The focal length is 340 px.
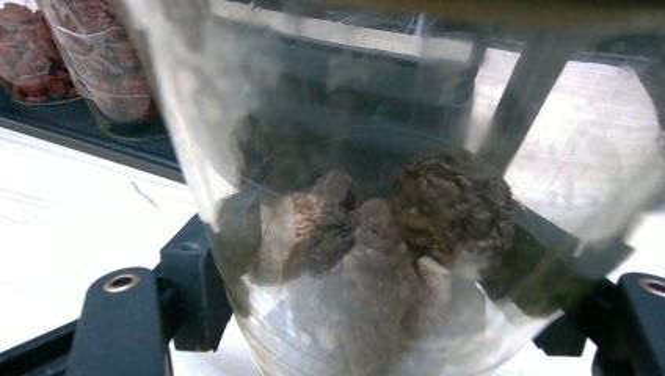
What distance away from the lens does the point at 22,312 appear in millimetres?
146

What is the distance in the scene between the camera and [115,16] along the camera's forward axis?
163 mm

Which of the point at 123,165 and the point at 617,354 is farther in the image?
the point at 123,165

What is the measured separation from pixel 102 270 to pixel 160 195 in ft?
0.168

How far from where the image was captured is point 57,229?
17.8 cm

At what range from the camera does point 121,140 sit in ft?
0.679

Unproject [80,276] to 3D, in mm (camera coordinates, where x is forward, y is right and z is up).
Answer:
(159, -118, -42)

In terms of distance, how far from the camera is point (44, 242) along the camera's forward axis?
17.2cm

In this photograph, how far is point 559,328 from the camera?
74mm

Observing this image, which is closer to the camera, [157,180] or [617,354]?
[617,354]

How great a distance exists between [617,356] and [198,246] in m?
0.083

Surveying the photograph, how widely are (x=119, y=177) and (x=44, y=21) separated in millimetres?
109

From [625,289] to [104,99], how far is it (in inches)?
9.12

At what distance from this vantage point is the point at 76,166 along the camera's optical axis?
0.210 metres

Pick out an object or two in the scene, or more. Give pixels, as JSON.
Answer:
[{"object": "glass jar", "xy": [377, 235]}]

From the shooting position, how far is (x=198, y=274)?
6.9 centimetres

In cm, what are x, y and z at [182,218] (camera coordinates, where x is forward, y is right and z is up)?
(18.5, -8.1, -1.7)

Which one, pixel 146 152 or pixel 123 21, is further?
pixel 146 152
